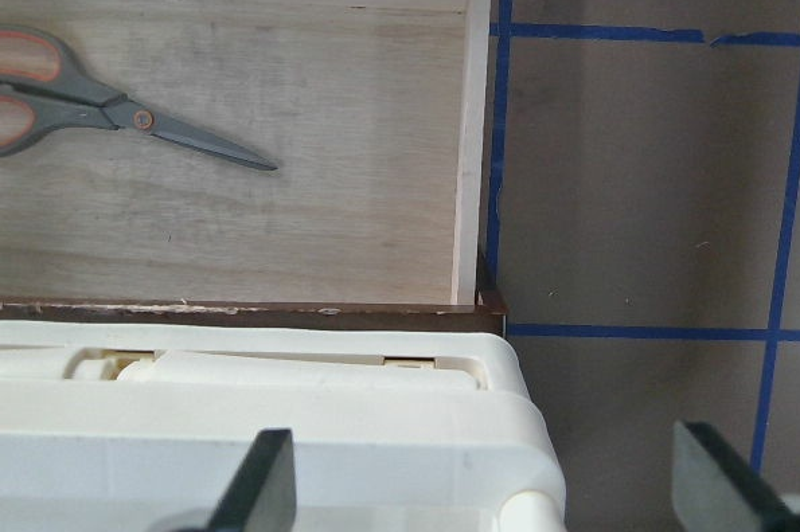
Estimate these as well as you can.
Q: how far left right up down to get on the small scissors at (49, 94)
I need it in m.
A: 0.232 left / 0.104 up
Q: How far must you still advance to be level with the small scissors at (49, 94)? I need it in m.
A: 0.202
